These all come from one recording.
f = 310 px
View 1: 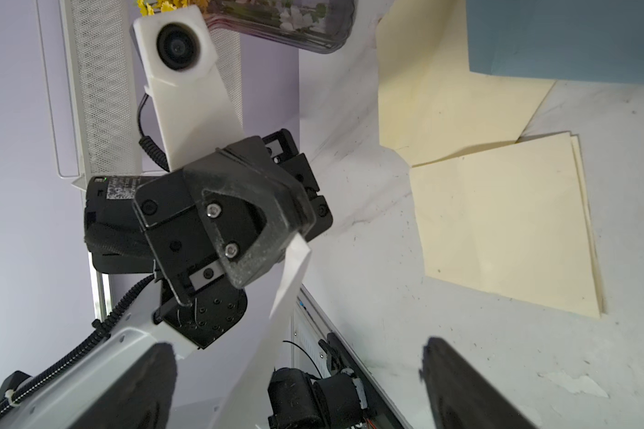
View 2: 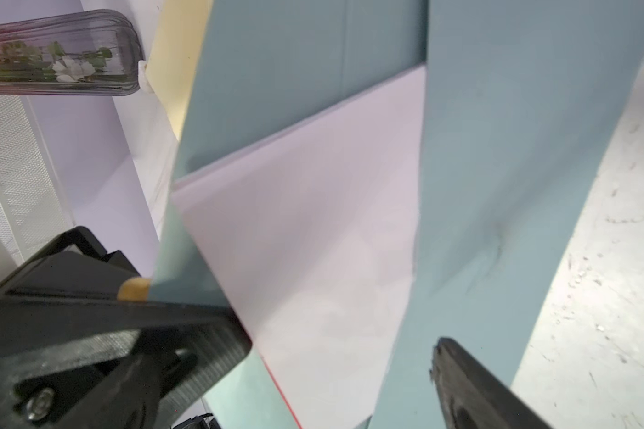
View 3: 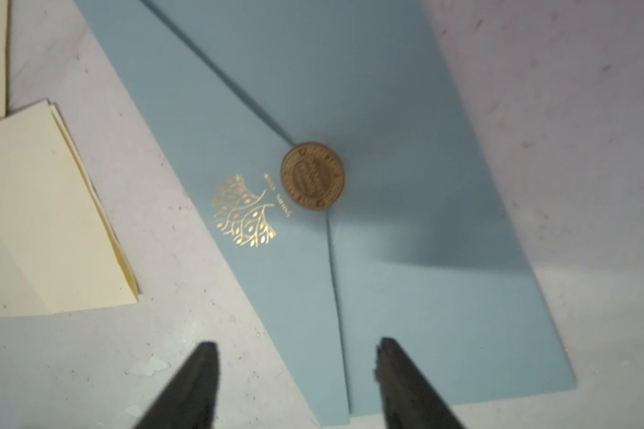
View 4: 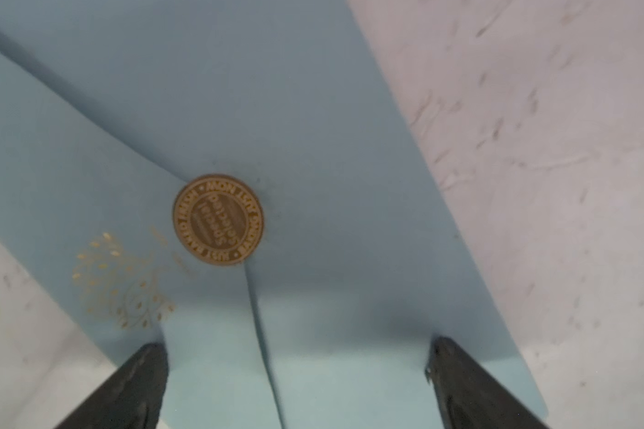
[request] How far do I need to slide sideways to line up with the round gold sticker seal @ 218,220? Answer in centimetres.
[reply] 2.2 centimetres left
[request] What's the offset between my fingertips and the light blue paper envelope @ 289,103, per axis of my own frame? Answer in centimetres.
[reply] 0.2 centimetres left / 6.9 centimetres up / 1.8 centimetres forward
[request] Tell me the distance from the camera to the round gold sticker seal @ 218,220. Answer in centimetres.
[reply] Approximately 8.7 centimetres
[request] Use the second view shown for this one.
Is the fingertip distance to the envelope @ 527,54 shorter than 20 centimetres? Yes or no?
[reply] Yes
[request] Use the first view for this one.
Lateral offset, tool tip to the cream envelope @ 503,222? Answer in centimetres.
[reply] 15.9 centimetres right
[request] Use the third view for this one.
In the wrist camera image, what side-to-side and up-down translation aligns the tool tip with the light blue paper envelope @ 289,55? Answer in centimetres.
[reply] 0.3 centimetres left / 7.6 centimetres up
